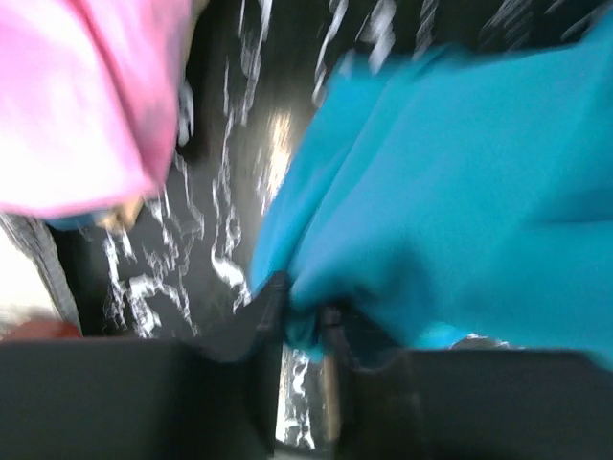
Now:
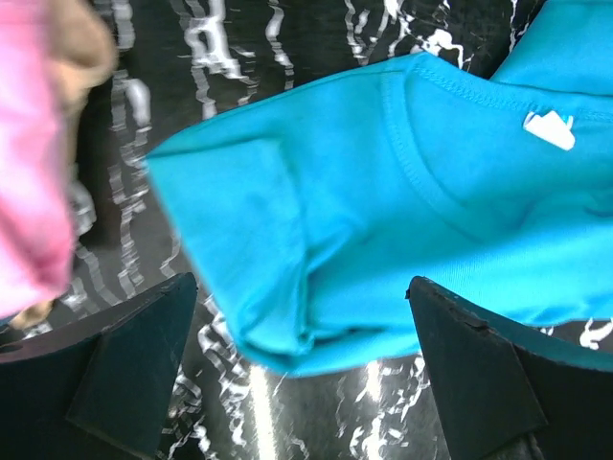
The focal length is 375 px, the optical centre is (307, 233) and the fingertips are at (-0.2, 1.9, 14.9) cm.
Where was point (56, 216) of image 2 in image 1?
[169, 104]
